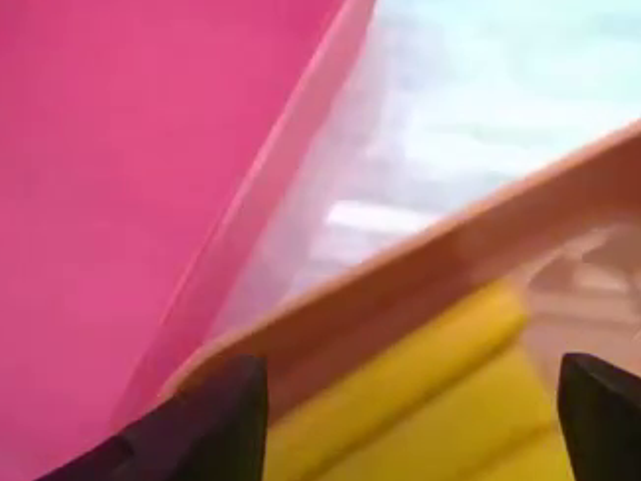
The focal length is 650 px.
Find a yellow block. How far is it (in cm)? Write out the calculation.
Pixel: (437, 352)
Edge pixels: (370, 360), (403, 410)
Span in pixels = √((403 − 370)² + (410 − 360)²) = 60 px
Physical span ≈ 1.5 cm
Depth = focal length × physical span / span in pixels = 650 × 1.5 / 60 = 16.2 cm
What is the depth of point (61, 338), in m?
0.18
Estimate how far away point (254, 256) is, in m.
0.18
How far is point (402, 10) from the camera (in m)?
0.19
